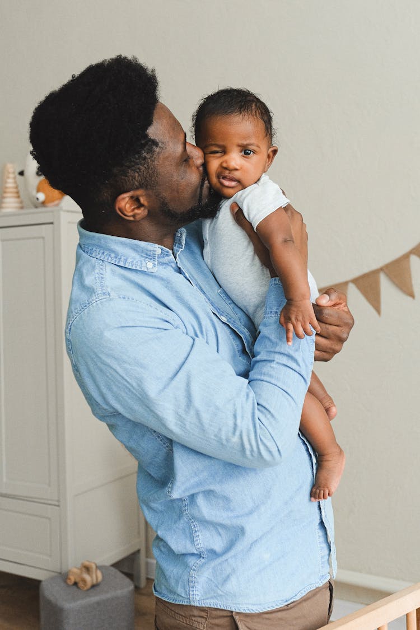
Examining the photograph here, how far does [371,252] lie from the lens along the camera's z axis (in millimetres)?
2234

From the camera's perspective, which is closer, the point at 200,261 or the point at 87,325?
the point at 87,325

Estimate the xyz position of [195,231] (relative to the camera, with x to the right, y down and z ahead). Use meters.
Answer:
(-0.02, -0.14, 1.09)

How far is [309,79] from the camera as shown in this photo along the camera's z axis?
2.31 meters

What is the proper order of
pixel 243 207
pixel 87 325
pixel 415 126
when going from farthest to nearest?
pixel 415 126 → pixel 243 207 → pixel 87 325

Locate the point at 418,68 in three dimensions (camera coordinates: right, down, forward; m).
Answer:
(0.69, -0.82, 2.13)

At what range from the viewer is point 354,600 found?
234 centimetres

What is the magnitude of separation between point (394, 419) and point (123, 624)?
1181 mm

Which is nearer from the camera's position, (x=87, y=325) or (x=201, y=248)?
(x=87, y=325)

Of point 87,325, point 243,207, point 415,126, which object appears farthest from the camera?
point 415,126

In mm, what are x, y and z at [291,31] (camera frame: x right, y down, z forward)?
(299, -1044, 2342)

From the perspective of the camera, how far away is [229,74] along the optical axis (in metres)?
2.48

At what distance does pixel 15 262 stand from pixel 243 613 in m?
1.90

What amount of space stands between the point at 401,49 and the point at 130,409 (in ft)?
6.01

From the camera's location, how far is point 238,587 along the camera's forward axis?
2.86 ft

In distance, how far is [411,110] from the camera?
2.15 m

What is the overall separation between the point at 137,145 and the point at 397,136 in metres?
1.58

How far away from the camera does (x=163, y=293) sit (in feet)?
2.94

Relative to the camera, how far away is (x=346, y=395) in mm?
2311

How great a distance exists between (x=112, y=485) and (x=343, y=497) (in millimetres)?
919

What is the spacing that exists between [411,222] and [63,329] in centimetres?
130

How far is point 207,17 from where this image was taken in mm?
2529

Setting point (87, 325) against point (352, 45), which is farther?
point (352, 45)
